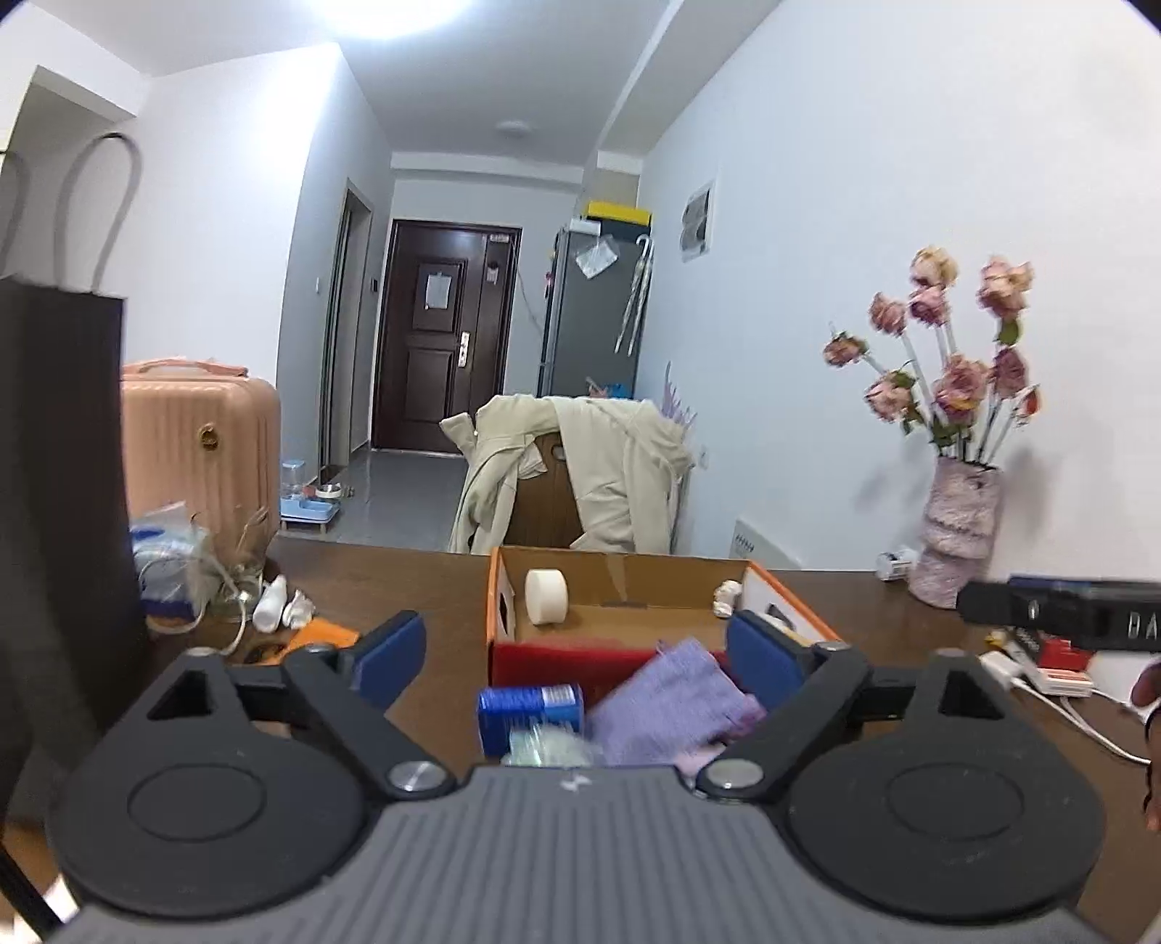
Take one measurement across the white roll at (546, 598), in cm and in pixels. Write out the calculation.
Physical size ≈ 5.9 cm
Endpoints: (546, 569), (546, 624)
Size in the image = 624 - 569 = 55 px
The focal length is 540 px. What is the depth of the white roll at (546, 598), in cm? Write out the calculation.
Distance = focal length × physical size / size in the image = 540 × 5.9 / 55 = 57.9 cm
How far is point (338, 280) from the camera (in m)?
3.386
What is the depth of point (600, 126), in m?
3.134
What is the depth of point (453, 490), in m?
3.763
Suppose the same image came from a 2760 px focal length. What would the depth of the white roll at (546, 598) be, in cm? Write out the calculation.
Distance = focal length × physical size / size in the image = 2760 × 5.9 / 55 = 296.1 cm
